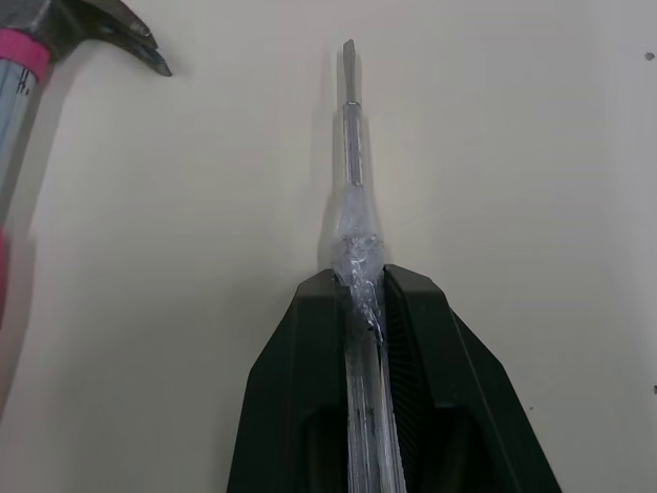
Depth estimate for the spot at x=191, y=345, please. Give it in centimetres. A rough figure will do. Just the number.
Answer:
10
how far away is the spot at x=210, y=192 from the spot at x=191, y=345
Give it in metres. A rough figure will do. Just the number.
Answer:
0.04
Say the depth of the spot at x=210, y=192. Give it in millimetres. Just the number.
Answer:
111
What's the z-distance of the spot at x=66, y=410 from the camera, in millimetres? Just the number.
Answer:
97
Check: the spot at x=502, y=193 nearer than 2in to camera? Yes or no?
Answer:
no
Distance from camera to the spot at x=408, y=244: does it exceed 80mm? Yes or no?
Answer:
yes
